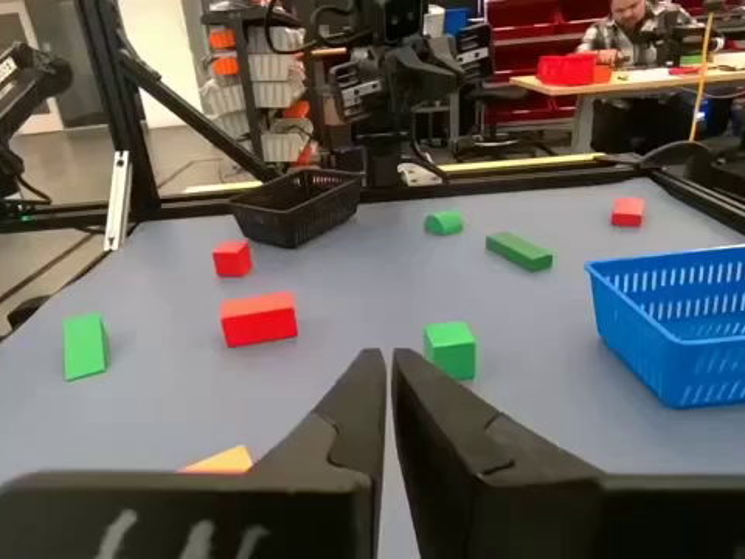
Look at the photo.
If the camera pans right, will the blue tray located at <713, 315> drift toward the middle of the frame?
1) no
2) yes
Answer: 2) yes
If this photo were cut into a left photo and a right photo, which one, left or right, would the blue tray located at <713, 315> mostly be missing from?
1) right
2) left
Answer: 2) left
